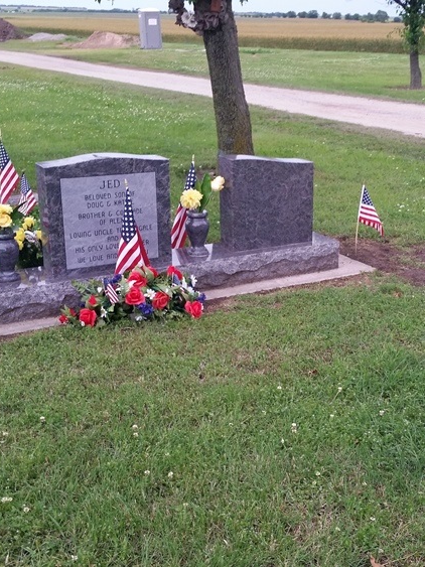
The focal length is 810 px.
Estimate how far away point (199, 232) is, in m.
6.738
